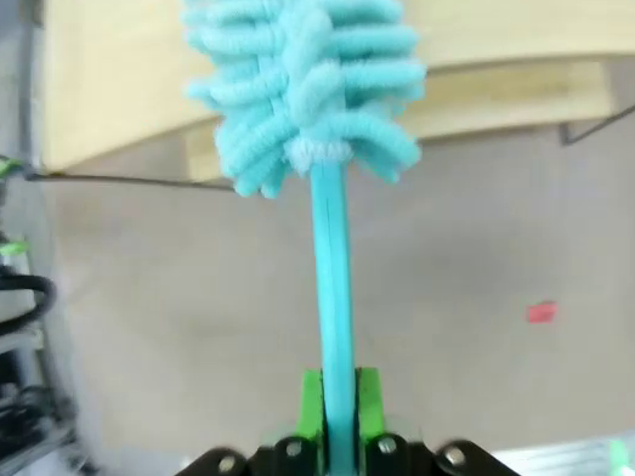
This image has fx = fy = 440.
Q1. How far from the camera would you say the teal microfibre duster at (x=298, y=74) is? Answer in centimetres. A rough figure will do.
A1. About 12 centimetres.

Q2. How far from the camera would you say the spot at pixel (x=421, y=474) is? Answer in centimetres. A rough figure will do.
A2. About 9 centimetres.

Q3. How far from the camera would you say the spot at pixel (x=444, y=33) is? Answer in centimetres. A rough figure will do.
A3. About 17 centimetres.

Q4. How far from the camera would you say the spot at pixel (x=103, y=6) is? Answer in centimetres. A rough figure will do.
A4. About 22 centimetres.

